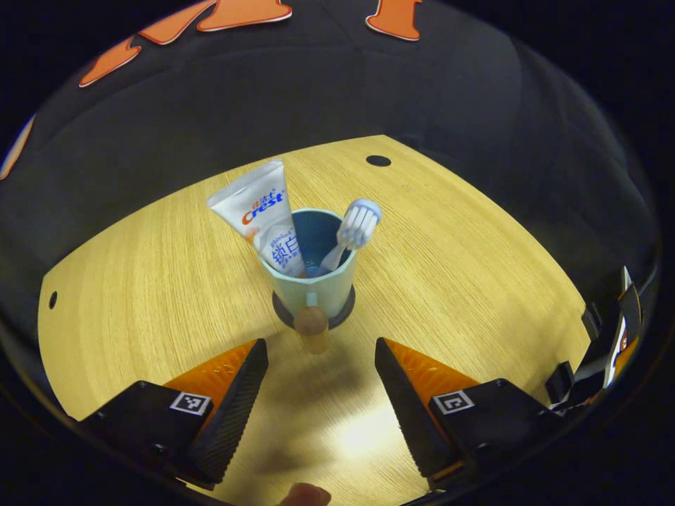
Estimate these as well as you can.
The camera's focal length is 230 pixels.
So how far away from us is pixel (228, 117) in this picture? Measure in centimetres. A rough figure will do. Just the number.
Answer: 29
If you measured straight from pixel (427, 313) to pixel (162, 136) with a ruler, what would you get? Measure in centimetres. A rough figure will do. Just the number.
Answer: 49
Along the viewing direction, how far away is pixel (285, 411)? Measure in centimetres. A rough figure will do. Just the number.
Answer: 15
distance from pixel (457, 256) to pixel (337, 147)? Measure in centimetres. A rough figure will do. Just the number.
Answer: 34
